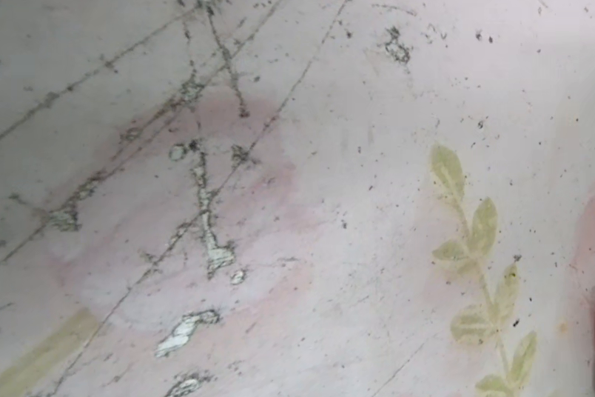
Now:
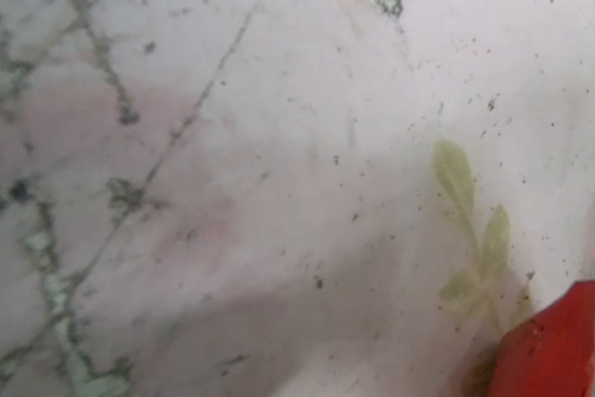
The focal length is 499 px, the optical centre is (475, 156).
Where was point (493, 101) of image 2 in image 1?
[482, 121]
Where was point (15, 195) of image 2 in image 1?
[191, 147]
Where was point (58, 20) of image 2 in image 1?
[216, 64]
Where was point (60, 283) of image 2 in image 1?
[206, 194]
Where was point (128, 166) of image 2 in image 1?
[242, 139]
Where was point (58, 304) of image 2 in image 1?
[204, 204]
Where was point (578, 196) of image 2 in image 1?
[567, 203]
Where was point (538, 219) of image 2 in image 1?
[525, 215]
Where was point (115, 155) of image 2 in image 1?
[236, 133]
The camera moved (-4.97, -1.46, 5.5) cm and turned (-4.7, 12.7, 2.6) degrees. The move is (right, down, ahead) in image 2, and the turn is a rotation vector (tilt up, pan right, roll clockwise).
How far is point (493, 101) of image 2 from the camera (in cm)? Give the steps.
In image 1: (482, 121)
Lens distortion: small
Without the rotation = (482, 121) rotated by (4.7, -12.7, -2.6) degrees = (367, 80)
Disparity in x = 367 - 493 = -126 px
Pixels from centre = 367 - 475 = -108 px
Depth = (focal length · move right - pixels from centre · move ahead) / disparity = (499 · (-4.97) - (-108) · 5.5) / (-126) = (-2480.03 - (-594)) / (-126) = -1886.03 / (-126) = 15.0 cm
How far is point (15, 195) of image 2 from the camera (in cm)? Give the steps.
In image 1: (191, 147)
Lens distortion: small
Without the rotation = (191, 147) rotated by (4.7, -12.7, -2.6) degrees = (17, 119)
Disparity in y = 119 - 195 = -76 px
Pixels from centre = 119 - 156 = -37 px
Depth = (focal length · move down - pixels from centre · move ahead) / disparity = (499 · (-1.46) - (-37) · 5.5) / (-76) = (-728.54 - (-203.5)) / (-76) = -525.04 / (-76) = 6.9 cm
